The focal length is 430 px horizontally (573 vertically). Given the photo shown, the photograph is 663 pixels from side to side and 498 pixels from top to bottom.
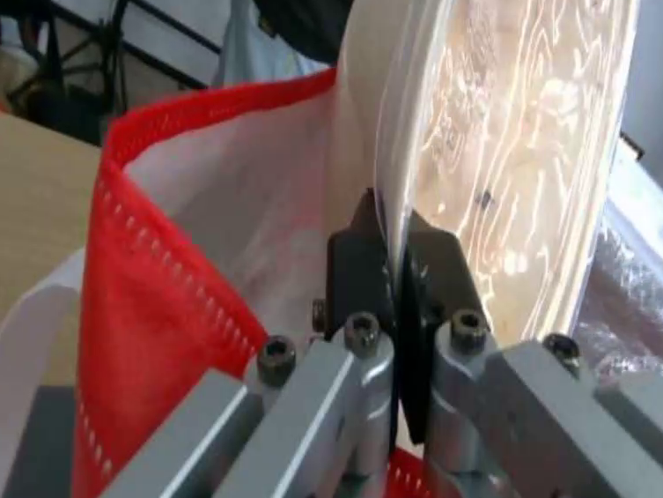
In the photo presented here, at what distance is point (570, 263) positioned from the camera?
181mm

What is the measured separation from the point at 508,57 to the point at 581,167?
48 mm

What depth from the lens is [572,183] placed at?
0.598 ft

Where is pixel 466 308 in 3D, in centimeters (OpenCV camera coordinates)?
(3.3, 1.1, 10.3)

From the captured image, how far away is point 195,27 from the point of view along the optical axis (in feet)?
8.401

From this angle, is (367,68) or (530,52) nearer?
(367,68)

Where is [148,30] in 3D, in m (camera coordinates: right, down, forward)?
(-1.057, -0.949, 2.470)

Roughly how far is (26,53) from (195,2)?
1104 mm

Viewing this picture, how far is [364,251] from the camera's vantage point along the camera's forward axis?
117 millimetres

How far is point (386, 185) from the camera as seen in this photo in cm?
12.4

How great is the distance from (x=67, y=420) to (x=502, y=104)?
0.312 meters

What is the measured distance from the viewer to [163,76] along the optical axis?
2.591 meters

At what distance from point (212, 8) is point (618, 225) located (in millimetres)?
2661

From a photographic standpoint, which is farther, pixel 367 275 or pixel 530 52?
pixel 530 52

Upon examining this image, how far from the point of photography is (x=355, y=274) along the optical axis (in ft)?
0.364

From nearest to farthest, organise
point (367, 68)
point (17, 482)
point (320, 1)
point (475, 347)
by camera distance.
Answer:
point (475, 347) < point (367, 68) < point (17, 482) < point (320, 1)

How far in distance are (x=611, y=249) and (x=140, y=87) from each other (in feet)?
8.200

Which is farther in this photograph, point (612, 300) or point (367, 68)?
point (612, 300)

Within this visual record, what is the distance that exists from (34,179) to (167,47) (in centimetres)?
240.2

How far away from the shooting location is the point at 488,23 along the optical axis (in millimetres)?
176

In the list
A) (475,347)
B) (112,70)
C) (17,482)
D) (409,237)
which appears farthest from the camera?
(112,70)

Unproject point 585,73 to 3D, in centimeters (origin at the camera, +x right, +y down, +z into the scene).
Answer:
(11.2, -5.8, 18.2)

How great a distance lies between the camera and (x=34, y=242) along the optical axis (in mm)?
372
